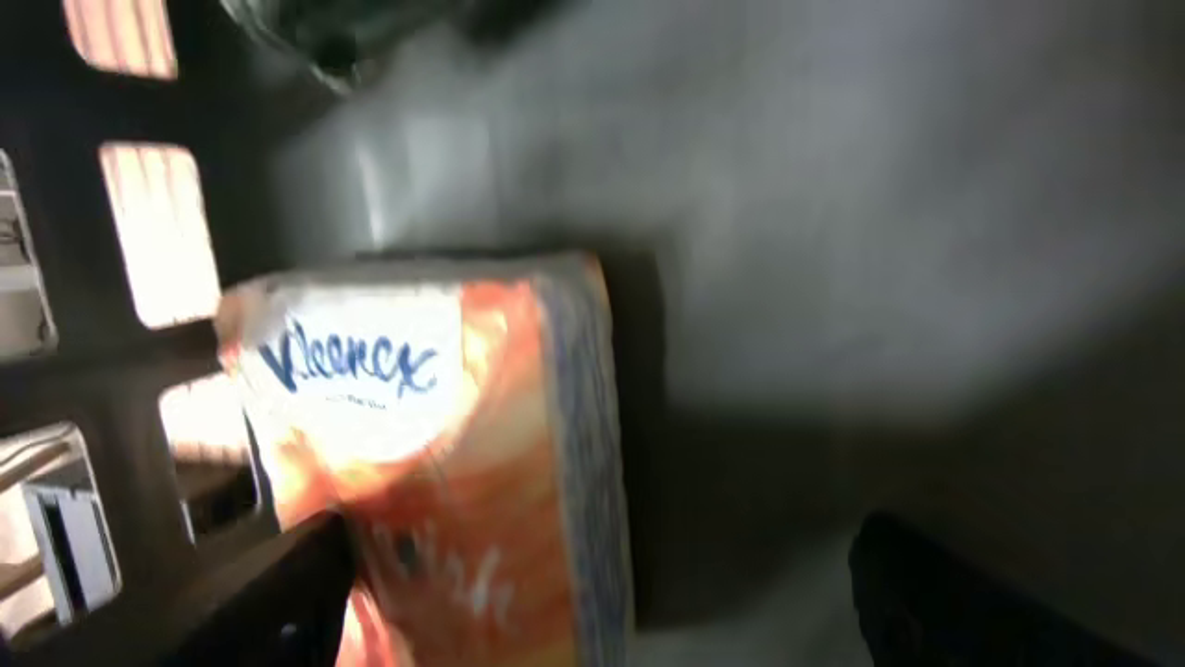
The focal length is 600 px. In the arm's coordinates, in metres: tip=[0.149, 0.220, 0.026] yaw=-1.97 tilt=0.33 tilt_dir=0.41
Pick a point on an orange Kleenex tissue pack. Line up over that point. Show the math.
Orange Kleenex tissue pack: at (445, 427)
Spot straight below the gripper: (590, 546)
Offset right in the picture ≈ -0.015 m
Offset up in the picture ≈ 0.025 m
Picture right, in the arm's axes = (cos(yaw), sin(yaw)) = (cos(-1.97), sin(-1.97)) = (-0.389, -0.921)
Picture up, in the arm's axes = (-sin(yaw), cos(yaw)) = (0.921, -0.389)
Move = offset right · picture right + offset up · picture up = -0.015 · (-0.389, -0.921) + 0.025 · (0.921, -0.389) = (0.029, 0.004) m
Target = tip + move = (0.149, 0.220) + (0.029, 0.004) = (0.178, 0.224) m
Distance to move = √(0.029² + 0.004²) = 0.029 m
Lined up before the move (within 0.02 m)? 0.029 ≥ 0.02, so no
